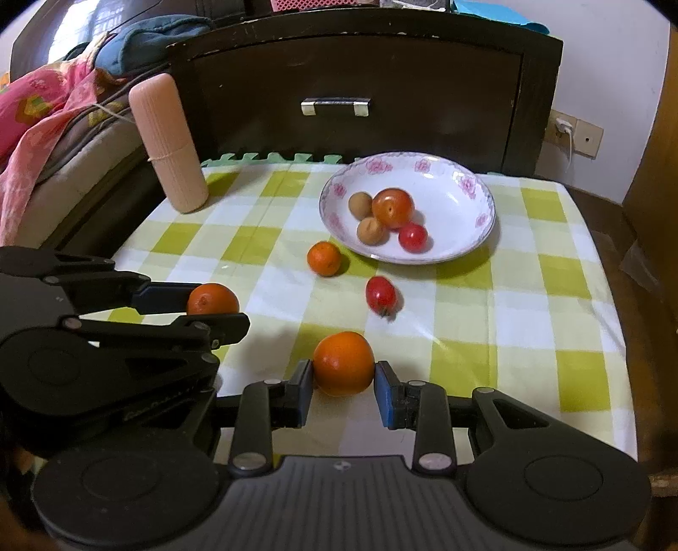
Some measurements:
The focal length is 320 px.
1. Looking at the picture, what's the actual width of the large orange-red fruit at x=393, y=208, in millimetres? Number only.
39
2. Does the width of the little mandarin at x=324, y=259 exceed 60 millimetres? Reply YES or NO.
NO
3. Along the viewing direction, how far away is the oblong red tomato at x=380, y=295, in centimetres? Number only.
25.6
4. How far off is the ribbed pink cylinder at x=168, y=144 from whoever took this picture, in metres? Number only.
0.298
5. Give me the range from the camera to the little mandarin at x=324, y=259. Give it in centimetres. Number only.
28.5
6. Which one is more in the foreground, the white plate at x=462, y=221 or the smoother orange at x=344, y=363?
smoother orange
